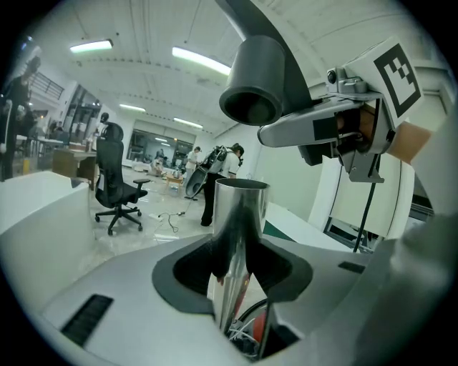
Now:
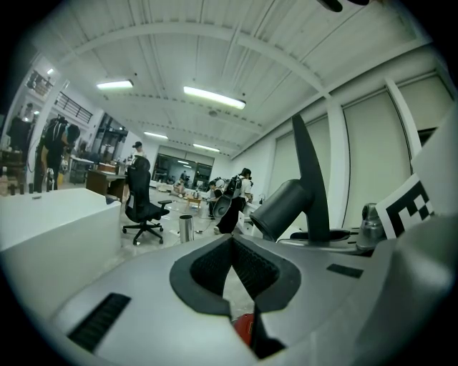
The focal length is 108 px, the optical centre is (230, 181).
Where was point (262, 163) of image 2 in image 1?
[250, 142]
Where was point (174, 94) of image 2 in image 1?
[158, 57]
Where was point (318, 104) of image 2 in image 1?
[318, 88]
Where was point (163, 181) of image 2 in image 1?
[139, 160]
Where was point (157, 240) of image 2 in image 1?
[136, 227]
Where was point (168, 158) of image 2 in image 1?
[145, 134]
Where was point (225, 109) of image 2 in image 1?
[215, 78]
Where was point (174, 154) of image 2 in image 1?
[151, 129]
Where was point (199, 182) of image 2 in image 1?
[178, 161]
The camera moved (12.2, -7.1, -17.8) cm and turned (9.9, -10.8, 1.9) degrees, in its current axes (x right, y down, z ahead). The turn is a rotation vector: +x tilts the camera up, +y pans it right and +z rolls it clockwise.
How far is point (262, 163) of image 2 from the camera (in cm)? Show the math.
Match in image 1: (250, 142)
Lens distortion: small
Without the rotation = (250, 142) rotated by (-9.9, 10.8, -1.9) degrees = (270, 160)
Disparity in x = 270 - 262 = 8 px, too small to triangulate
Depth: about 293.2 cm
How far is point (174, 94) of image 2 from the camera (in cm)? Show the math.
Match in image 1: (158, 57)
Lens distortion: too large to triangulate
Depth: about 201.5 cm
